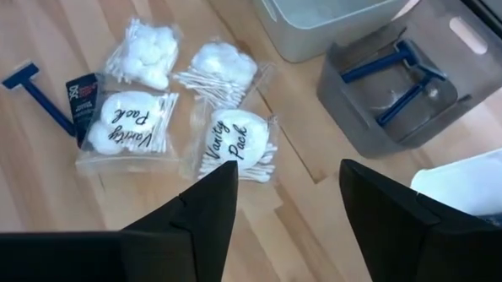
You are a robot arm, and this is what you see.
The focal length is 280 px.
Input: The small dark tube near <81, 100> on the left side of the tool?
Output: Yes.
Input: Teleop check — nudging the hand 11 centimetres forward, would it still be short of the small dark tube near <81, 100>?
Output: Yes.
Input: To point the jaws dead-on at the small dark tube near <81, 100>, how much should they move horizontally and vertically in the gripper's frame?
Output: Left: 23.2 centimetres, down: 2.6 centimetres.
